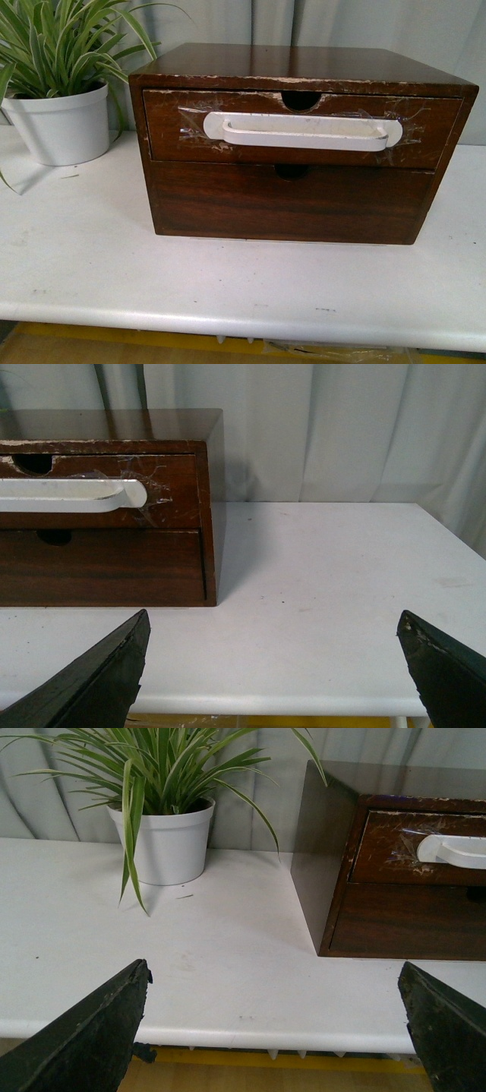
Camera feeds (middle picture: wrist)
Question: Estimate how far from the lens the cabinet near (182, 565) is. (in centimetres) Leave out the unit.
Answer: 34.8

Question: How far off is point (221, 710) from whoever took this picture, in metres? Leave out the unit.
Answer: 0.281

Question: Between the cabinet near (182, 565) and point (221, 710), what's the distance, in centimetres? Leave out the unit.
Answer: 15.6

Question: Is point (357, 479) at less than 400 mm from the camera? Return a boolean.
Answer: False

